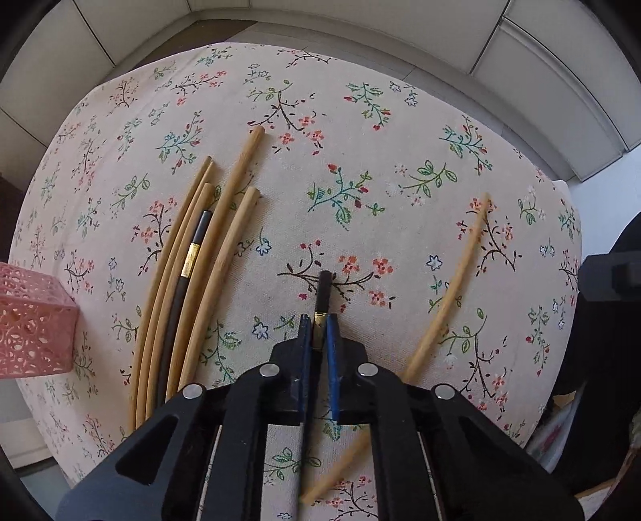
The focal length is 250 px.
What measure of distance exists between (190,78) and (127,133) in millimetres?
75

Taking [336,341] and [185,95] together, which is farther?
[185,95]

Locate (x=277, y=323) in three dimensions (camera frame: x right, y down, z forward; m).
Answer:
(-0.021, 0.030, 0.116)

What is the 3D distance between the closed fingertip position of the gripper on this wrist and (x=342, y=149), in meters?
0.10

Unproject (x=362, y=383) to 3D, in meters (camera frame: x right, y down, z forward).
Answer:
(0.014, 0.040, 0.075)

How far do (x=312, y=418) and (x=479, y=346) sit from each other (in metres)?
0.10

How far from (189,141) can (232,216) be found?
7.4 cm

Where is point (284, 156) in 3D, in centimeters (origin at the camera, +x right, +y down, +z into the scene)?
(-2.2, -6.2, 13.5)

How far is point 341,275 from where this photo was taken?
0.12 meters

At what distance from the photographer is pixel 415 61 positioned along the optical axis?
1.557 feet

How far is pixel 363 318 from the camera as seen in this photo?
0.12 m

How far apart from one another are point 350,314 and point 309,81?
16.5cm

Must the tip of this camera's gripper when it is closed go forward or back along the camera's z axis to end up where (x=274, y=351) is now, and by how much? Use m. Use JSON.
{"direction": "back", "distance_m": 0.037}

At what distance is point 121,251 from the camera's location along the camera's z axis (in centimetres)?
12.3

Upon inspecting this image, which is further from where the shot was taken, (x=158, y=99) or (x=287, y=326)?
(x=158, y=99)

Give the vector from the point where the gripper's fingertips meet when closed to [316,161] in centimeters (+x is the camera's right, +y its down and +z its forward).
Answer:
(-0.2, -9.2, 0.3)

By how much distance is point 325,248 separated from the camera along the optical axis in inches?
4.87

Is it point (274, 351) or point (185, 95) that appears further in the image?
point (185, 95)

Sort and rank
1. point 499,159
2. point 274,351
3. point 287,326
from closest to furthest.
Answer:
point 274,351 < point 287,326 < point 499,159

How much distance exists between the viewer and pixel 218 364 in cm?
11.1

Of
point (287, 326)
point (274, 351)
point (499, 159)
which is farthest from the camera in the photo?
point (499, 159)

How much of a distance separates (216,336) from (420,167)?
5.88 inches

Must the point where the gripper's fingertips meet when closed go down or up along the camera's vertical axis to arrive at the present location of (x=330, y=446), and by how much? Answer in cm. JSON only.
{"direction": "down", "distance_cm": 6.1}

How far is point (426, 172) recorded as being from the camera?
0.438 ft

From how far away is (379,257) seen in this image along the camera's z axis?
0.404ft

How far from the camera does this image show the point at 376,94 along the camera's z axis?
0.481 ft
